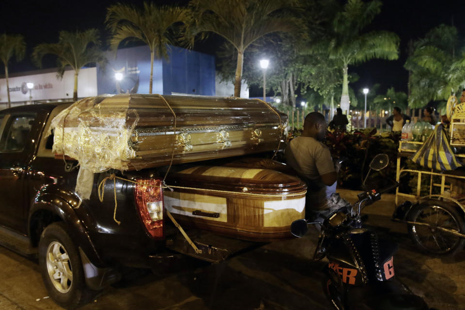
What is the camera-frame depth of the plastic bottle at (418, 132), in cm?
552.3
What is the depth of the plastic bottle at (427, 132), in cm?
546.5
